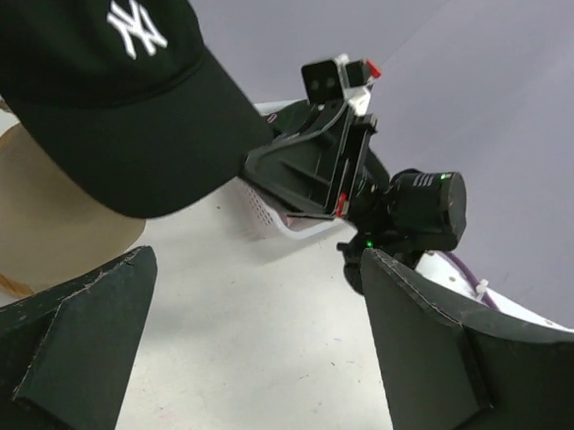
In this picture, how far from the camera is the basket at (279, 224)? 63.2 cm
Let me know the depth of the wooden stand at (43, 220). 34.0 cm
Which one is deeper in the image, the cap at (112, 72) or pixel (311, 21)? pixel (311, 21)
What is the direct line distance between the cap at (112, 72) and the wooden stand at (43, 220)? 19.3 cm
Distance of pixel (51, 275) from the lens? 36.5 cm
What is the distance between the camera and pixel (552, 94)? 68.1 cm
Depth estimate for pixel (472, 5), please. 76.4 cm
